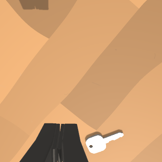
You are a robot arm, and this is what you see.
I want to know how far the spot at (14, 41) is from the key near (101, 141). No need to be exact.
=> about 143 mm
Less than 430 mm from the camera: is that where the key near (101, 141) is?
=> yes
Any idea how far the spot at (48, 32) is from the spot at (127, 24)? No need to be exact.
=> about 77 mm
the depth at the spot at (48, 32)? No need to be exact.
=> about 201 mm
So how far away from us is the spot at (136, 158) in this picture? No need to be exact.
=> about 241 mm
